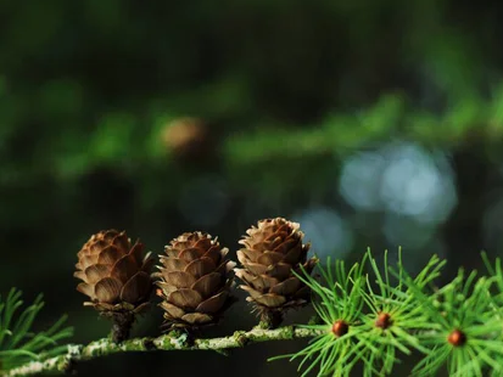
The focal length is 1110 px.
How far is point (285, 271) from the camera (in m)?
0.331
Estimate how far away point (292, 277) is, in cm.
33.1
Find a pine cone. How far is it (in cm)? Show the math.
Pixel: (274, 268)
Opposite edges: (273, 219), (275, 326)
Size in pixels = sqrt((275 - 273)^2 + (326 - 219)^2) = 107 px
Physical size: about 3.2 cm
Distance from the camera = focal length * physical size / size in pixels = 1110 * 3.2 / 107 = 33.2 cm
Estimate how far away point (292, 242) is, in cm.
33.4
